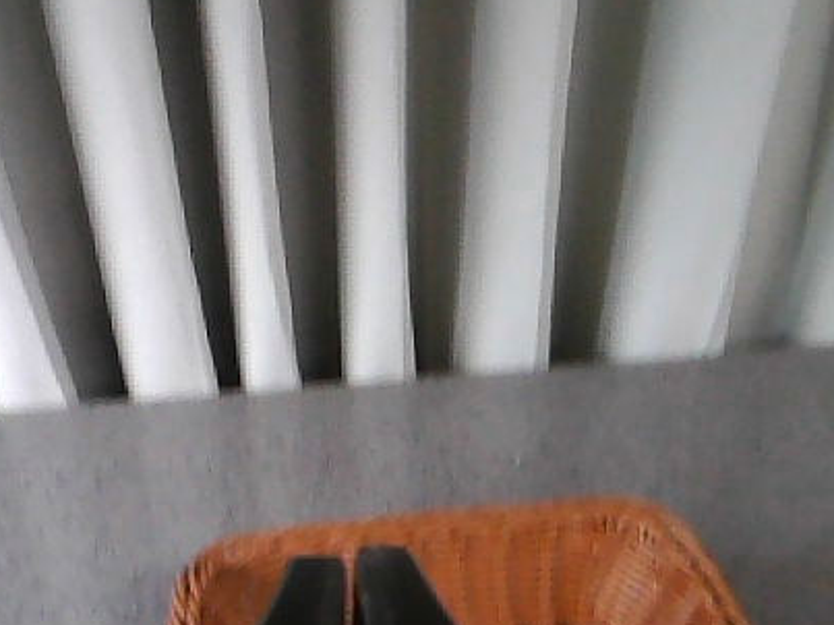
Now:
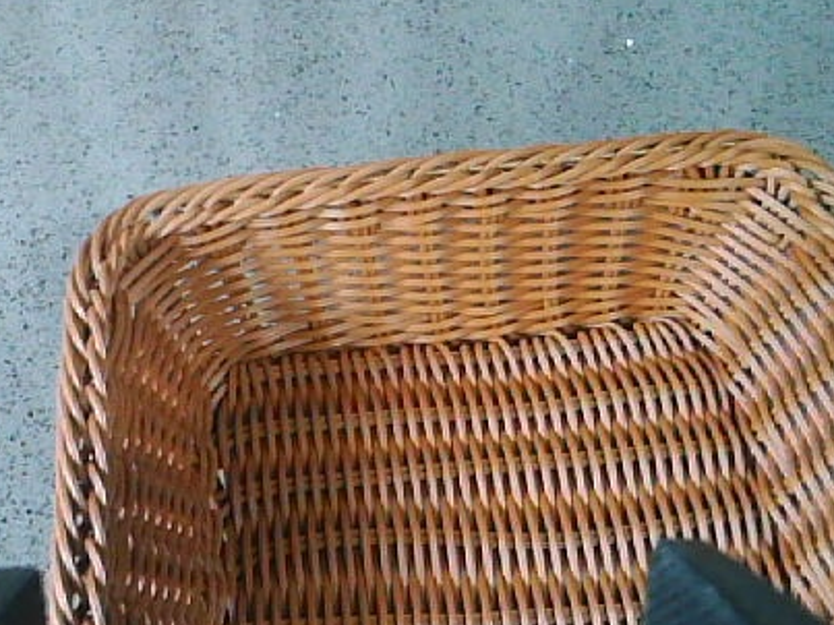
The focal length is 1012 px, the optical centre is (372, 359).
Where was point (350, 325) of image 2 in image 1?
out of view
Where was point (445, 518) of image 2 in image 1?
out of view
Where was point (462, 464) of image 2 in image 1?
out of view
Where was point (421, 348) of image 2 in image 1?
out of view
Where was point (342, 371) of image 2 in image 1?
out of view
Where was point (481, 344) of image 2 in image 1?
out of view
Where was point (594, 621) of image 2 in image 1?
out of view
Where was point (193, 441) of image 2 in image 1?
out of view
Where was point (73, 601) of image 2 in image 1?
out of view
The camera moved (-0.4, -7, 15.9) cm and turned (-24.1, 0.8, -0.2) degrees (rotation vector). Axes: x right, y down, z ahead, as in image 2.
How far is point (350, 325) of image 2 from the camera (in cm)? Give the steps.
Match in image 1: out of view, so can't triangulate
Depth by eye ≈ 35.7 cm
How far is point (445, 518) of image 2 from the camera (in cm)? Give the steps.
Match in image 1: out of view, so can't triangulate
Depth by eye ≈ 32.6 cm
